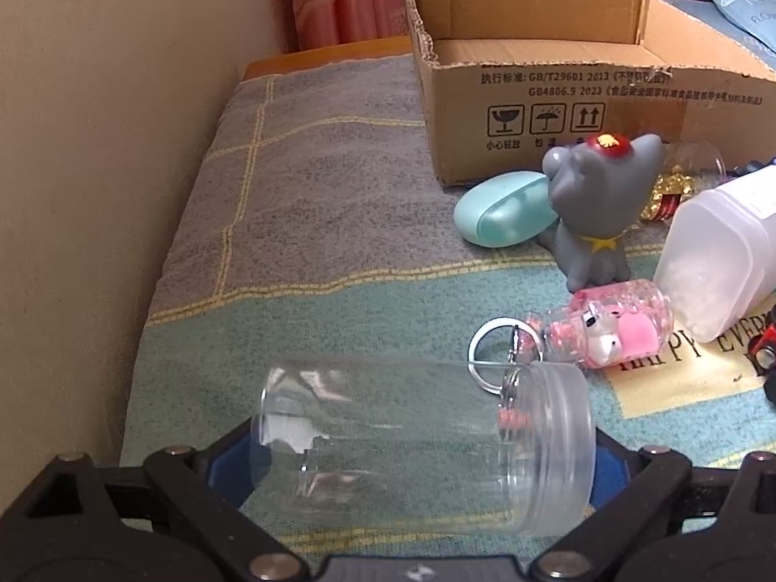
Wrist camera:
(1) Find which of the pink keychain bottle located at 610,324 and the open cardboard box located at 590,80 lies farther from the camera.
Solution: The open cardboard box
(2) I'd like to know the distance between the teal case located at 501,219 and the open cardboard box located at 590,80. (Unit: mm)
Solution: Around 95 mm
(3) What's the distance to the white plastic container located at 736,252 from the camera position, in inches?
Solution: Around 6 in
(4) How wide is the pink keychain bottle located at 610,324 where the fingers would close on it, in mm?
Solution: Around 33 mm
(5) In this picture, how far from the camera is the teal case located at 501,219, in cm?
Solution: Around 23 cm
